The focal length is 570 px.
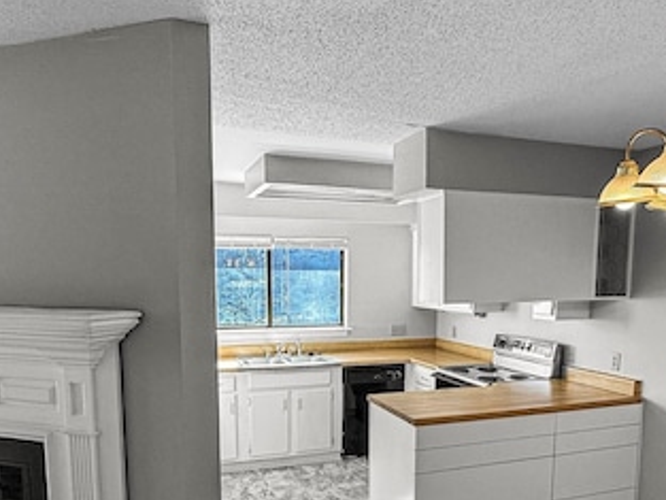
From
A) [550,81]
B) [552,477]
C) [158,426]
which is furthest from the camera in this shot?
[552,477]

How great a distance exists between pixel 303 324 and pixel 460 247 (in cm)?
270

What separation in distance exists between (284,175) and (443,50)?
1.94 m

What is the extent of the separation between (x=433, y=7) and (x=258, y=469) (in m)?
4.01

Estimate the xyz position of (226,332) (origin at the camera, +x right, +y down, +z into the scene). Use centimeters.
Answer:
(-100, 82, 539)

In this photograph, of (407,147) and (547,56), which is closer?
(547,56)

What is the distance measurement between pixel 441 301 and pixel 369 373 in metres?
2.04

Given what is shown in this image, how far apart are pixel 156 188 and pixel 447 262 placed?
5.92ft

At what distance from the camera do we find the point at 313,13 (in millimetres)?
1951

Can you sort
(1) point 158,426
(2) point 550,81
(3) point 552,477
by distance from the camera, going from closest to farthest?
1. (1) point 158,426
2. (2) point 550,81
3. (3) point 552,477

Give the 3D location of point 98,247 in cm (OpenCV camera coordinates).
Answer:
(-83, 1, 209)

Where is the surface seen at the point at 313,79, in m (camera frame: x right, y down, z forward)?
(-0.07, -0.69, 2.55)

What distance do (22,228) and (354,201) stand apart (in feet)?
9.63

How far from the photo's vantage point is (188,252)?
200 cm

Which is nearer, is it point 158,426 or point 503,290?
point 158,426

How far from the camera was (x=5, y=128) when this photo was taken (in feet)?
7.40

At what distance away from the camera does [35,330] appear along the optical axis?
195cm

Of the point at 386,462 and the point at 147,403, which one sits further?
the point at 386,462

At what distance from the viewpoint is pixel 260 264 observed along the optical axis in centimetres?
561

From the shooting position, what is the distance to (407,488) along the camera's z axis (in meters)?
3.01

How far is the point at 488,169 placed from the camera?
3.41 meters

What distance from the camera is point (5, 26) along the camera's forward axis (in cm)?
211

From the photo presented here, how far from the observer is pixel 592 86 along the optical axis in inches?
101
